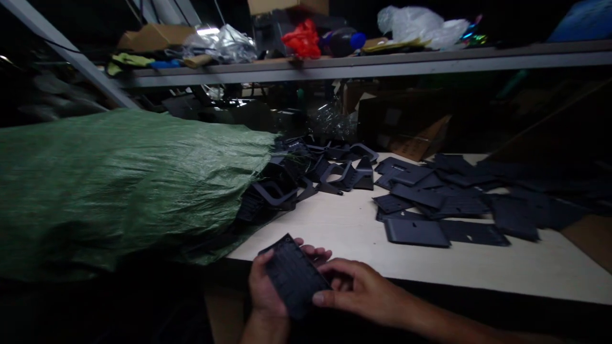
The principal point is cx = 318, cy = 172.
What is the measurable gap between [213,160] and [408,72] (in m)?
0.525

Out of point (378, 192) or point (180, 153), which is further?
point (378, 192)

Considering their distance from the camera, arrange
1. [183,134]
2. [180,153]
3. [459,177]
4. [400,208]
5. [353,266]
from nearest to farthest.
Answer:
[353,266] → [180,153] → [183,134] → [400,208] → [459,177]

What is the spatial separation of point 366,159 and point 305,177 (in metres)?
0.253

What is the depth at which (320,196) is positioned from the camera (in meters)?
0.524

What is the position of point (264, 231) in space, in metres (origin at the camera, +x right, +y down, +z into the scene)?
(-0.151, 0.219, 0.423)

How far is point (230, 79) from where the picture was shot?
16.08 inches

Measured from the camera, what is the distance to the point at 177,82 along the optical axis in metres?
0.425

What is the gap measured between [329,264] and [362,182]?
323mm

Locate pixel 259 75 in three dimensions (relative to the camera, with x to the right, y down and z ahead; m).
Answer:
(-0.154, -0.337, 0.395)

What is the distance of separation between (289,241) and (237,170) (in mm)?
230

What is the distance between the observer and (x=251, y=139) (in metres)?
0.385

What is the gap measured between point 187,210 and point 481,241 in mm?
670

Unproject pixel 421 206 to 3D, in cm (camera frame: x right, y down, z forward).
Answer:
(29.7, 13.0, 43.4)

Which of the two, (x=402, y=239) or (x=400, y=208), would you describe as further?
(x=400, y=208)

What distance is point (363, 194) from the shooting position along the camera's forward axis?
521mm

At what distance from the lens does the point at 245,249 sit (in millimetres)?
367

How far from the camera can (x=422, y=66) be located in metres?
0.341

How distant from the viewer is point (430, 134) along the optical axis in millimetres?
544

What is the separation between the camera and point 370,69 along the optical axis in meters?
0.358

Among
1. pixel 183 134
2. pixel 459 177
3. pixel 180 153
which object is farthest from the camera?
pixel 459 177

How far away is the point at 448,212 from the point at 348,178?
0.306 m

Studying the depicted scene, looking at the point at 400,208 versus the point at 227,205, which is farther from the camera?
the point at 400,208
